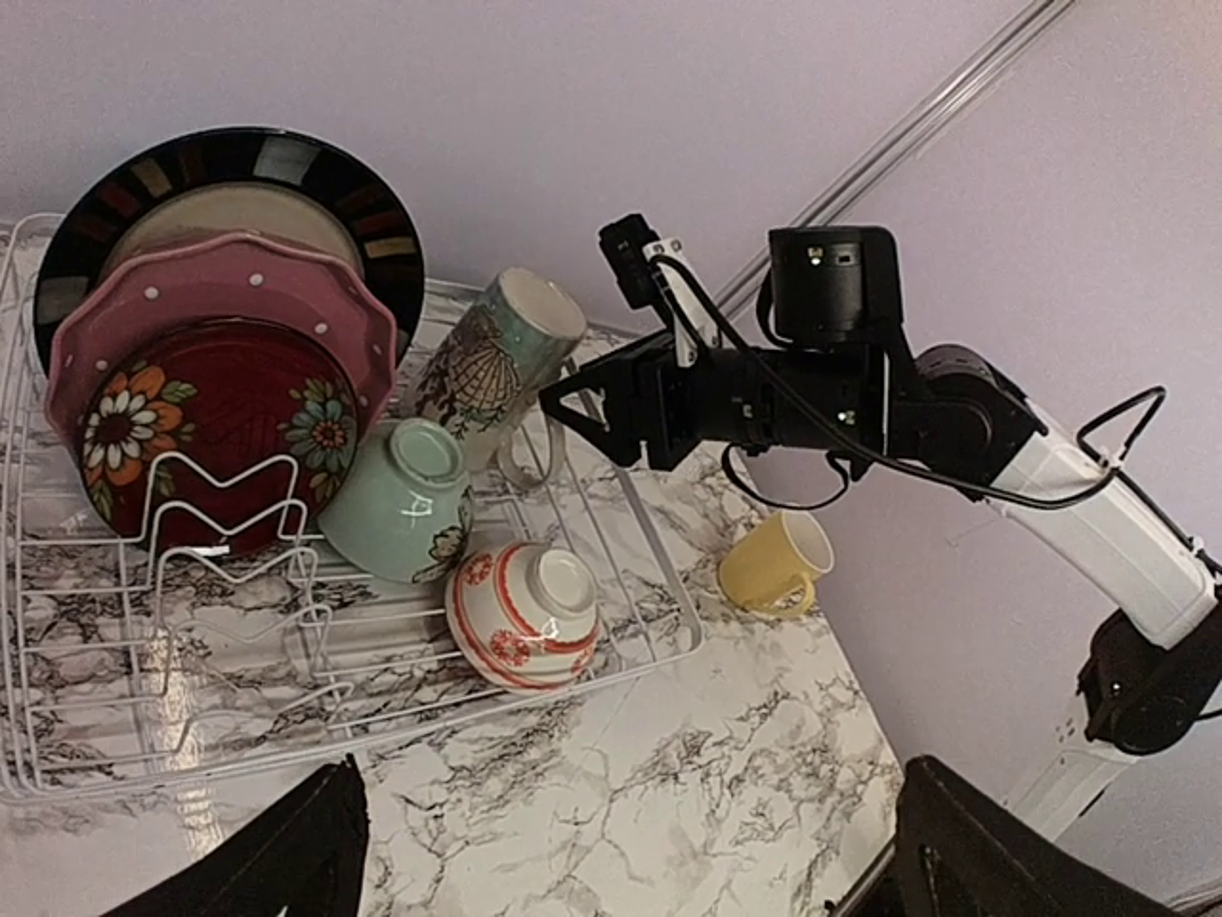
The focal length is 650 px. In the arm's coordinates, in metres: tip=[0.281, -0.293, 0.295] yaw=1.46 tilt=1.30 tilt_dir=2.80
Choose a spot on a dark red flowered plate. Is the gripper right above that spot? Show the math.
Dark red flowered plate: at (231, 392)
Going straight down, the gripper lands at: (272, 886)
Offset right in the picture ≈ -0.112 m
Offset up in the picture ≈ 0.204 m
Picture right, in the arm's axes = (cos(yaw), sin(yaw)) = (cos(1.46), sin(1.46)) = (0.111, 0.994)
Picture up, in the arm's axes = (-sin(yaw), cos(yaw)) = (-0.994, 0.111)
Move = offset right × picture right + offset up × picture up = -0.112 × (0.111, 0.994) + 0.204 × (-0.994, 0.111) = (-0.215, -0.089) m
New position = tip + move = (0.281, -0.293) + (-0.215, -0.089) = (0.066, -0.382) m
Distance to move = √((-0.215)² + (-0.089)²) = 0.233 m
Lined up (within 0.02 m)? 0.233 ≥ 0.02, so no
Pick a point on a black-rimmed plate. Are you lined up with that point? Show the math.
Black-rimmed plate: at (226, 157)
Going straight down, the gripper lands at: (272, 886)
Offset right in the picture ≈ -0.167 m
Offset up in the picture ≈ 0.238 m
Picture right, in the arm's axes = (cos(yaw), sin(yaw)) = (cos(1.46), sin(1.46)) = (0.111, 0.994)
Picture up, in the arm's axes = (-sin(yaw), cos(yaw)) = (-0.994, 0.111)
Move = offset right × picture right + offset up × picture up = -0.167 × (0.111, 0.994) + 0.238 × (-0.994, 0.111) = (-0.255, -0.140) m
New position = tip + move = (0.281, -0.293) + (-0.255, -0.140) = (0.026, -0.433) m
Distance to move = √((-0.255)² + (-0.140)²) = 0.291 m
Lined up (within 0.02 m)? 0.291 ≥ 0.02, so no
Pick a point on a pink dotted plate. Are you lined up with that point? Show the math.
Pink dotted plate: at (235, 276)
Going straight down, the gripper lands at: (272, 886)
Offset right in the picture ≈ -0.132 m
Offset up in the picture ≈ 0.213 m
Picture right, in the arm's axes = (cos(yaw), sin(yaw)) = (cos(1.46), sin(1.46)) = (0.111, 0.994)
Picture up, in the arm's axes = (-sin(yaw), cos(yaw)) = (-0.994, 0.111)
Move = offset right × picture right + offset up × picture up = -0.132 × (0.111, 0.994) + 0.213 × (-0.994, 0.111) = (-0.226, -0.108) m
New position = tip + move = (0.281, -0.293) + (-0.226, -0.108) = (0.055, -0.401) m
Distance to move = √((-0.226)² + (-0.108)²) = 0.250 m
Lined up (within 0.02 m)? 0.250 ≥ 0.02, so no
